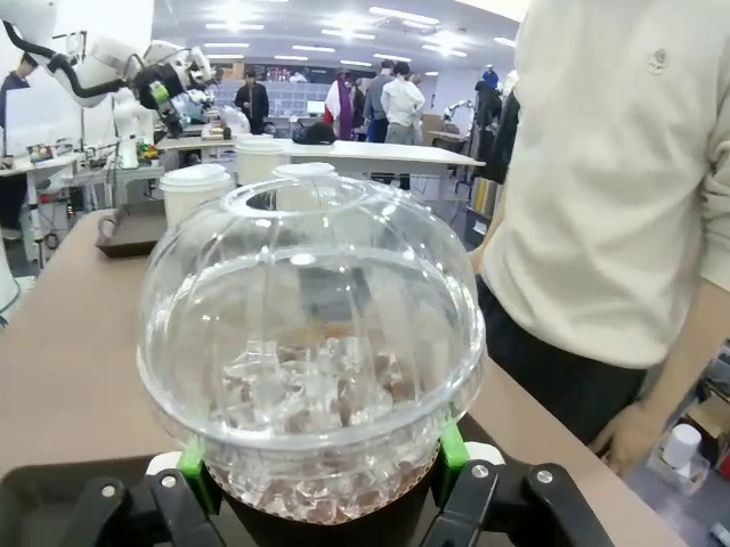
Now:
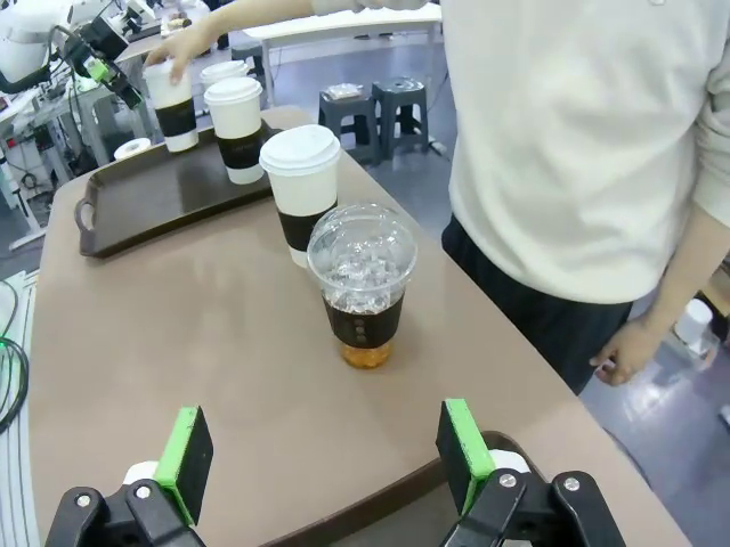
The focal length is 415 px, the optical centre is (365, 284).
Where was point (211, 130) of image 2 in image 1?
hidden
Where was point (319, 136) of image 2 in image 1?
[320, 168]
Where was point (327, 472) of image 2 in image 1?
hidden
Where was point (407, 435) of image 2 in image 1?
hidden
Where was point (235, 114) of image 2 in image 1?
[256, 165]
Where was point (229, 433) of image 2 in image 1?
hidden
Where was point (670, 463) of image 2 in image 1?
out of view
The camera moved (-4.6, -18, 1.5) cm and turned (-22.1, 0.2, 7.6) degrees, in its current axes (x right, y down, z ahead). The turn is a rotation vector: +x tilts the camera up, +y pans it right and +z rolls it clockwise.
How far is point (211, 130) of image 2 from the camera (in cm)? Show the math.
In image 1: hidden, so can't triangulate
Depth by eye ≈ 76.7 cm
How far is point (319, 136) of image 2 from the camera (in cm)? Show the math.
In image 1: (320, 168)
Lens distortion: too large to triangulate
Depth by eye ≈ 43.4 cm
